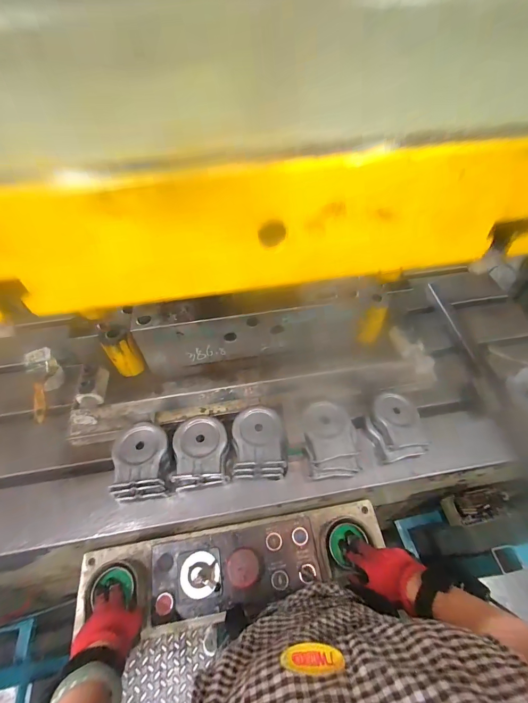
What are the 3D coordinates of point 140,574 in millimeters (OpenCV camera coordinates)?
(-225, 406, 586)

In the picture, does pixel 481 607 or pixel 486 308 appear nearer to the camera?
pixel 481 607

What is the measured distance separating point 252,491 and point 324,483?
142 millimetres

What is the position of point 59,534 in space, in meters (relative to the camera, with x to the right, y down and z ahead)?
(-0.361, 0.325, 0.571)

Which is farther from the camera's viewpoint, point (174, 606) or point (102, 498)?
point (102, 498)

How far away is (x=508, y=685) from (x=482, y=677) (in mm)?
14

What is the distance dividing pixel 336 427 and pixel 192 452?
27.6cm

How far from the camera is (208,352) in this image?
0.577m

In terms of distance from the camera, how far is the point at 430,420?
79.9cm

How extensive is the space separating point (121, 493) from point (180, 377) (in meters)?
0.229

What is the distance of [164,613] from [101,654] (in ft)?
0.508

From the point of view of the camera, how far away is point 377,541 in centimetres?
61.2

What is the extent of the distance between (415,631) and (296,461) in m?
0.381

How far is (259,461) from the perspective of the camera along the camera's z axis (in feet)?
1.856

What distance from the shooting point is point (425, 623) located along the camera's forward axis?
0.864 feet

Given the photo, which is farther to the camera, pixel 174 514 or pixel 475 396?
pixel 475 396

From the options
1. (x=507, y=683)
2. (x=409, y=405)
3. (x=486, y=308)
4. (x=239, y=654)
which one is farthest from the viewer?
(x=486, y=308)

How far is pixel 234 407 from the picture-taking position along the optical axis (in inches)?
26.86

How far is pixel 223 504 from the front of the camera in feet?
2.040

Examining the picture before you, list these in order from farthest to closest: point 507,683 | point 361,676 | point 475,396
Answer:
point 475,396 → point 361,676 → point 507,683

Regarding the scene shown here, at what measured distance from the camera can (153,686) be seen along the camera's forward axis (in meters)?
0.601

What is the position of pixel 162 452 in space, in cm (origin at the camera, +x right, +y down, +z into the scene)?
(-18.9, 18.8, 59.6)

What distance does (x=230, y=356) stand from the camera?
0.588m
